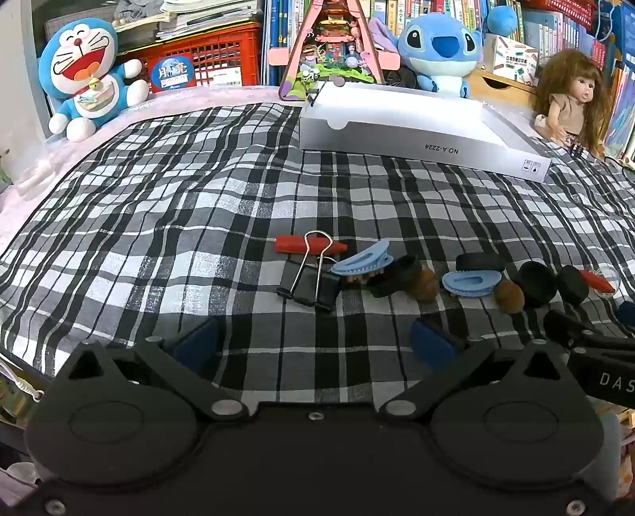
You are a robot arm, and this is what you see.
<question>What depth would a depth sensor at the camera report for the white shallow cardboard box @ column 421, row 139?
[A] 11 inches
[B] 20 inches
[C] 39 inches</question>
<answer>A</answer>
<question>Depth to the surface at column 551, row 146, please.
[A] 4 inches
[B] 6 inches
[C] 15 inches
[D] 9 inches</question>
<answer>C</answer>
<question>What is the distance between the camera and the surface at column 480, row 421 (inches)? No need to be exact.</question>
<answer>2 inches</answer>
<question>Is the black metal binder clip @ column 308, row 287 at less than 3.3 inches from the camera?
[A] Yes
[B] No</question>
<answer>B</answer>
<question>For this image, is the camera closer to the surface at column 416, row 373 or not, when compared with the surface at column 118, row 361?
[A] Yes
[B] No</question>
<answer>B</answer>
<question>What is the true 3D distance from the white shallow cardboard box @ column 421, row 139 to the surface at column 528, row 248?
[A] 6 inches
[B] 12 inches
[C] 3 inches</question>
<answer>A</answer>
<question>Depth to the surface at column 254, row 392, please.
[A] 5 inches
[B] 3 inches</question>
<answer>A</answer>
